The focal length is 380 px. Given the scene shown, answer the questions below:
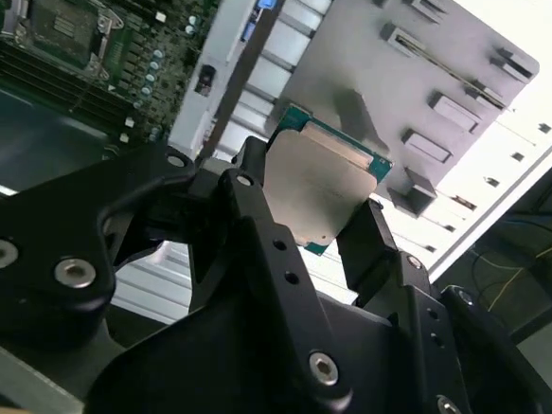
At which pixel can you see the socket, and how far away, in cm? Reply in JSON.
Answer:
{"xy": [63, 21], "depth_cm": 36.2}

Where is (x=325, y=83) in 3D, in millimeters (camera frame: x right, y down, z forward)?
(52, -131, 394)

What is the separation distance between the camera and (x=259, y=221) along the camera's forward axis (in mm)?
91

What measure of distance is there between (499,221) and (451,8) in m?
1.27

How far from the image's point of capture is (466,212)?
478mm

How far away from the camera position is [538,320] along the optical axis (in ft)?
5.70

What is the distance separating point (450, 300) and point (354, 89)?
1.070 ft

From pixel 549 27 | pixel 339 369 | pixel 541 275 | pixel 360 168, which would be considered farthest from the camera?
pixel 541 275

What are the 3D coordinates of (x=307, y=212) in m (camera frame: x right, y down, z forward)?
(0.012, 0.002, 0.149)

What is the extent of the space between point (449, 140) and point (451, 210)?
0.10 meters

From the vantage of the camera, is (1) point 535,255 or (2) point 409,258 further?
(1) point 535,255

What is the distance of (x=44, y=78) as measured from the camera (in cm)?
39.4

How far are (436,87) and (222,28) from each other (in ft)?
0.86

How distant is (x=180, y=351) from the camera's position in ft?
0.21

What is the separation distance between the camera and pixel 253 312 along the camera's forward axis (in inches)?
2.94

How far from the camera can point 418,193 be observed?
44.1 cm

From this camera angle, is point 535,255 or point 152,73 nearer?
point 152,73

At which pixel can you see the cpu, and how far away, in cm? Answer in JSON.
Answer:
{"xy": [316, 177], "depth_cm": 14.0}

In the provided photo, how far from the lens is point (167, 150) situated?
0.11 meters
